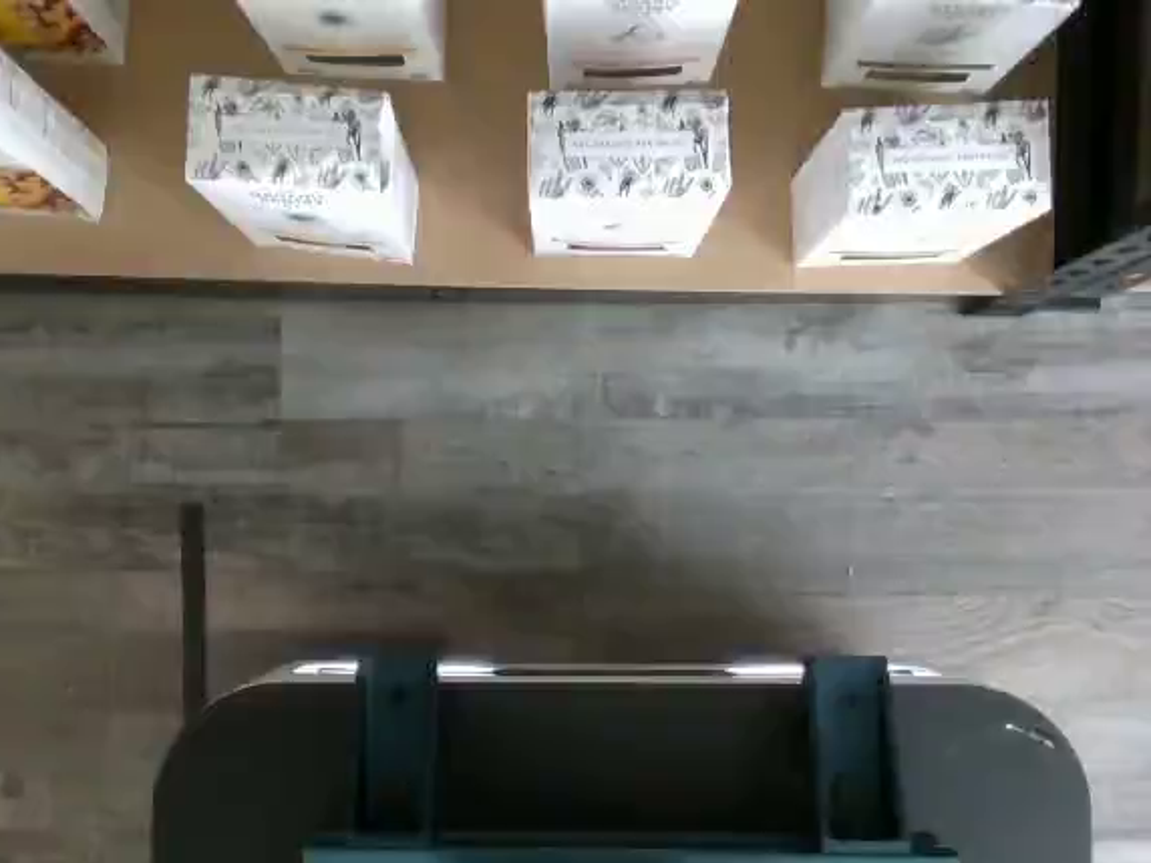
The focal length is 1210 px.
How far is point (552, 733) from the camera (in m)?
0.65
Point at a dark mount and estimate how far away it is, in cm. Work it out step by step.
Position in the image: (626, 803)
Edge pixels: (153, 803), (1089, 803)
Size in the image = 1089 - 153 = 936 px
Real size ≈ 49.9 cm
Depth = focal length * real size / size in the image = 1210 * 49.9 / 936 = 64.5 cm
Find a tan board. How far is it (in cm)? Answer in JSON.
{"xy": [467, 234], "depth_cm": 91.2}
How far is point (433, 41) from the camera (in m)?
0.85
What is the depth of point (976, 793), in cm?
64.8
